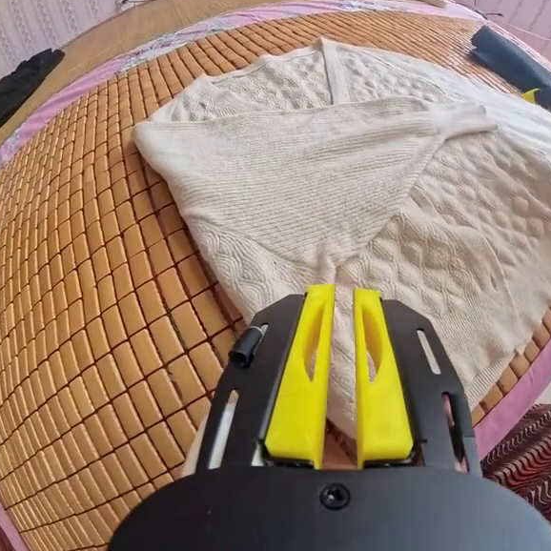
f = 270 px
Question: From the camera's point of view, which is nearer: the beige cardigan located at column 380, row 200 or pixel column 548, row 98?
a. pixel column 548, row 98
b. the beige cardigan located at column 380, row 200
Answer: b.

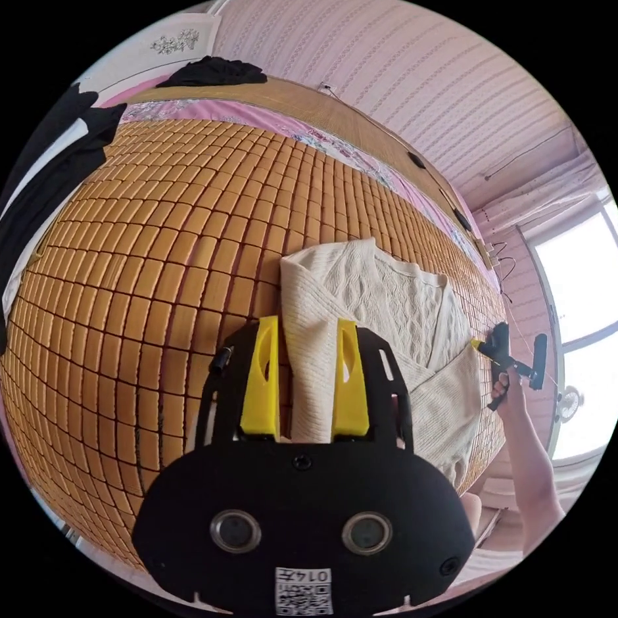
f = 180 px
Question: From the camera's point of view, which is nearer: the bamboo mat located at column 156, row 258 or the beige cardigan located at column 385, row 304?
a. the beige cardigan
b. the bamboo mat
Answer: b.

